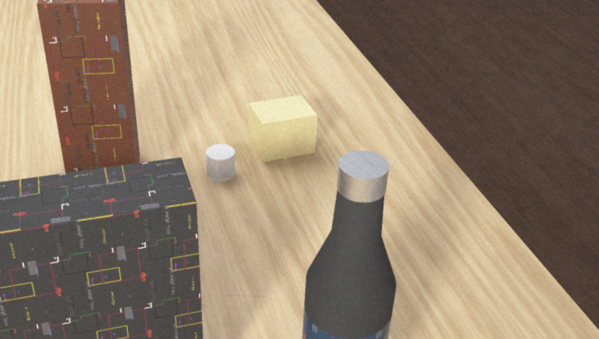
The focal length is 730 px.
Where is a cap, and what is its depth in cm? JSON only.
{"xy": [220, 162], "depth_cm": 79.5}
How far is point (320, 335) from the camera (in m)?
0.48
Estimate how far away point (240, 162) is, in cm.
84.0
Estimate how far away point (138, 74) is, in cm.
100.7
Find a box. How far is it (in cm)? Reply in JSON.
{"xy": [90, 81], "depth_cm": 70.9}
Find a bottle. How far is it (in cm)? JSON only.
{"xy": [352, 258], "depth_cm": 45.2}
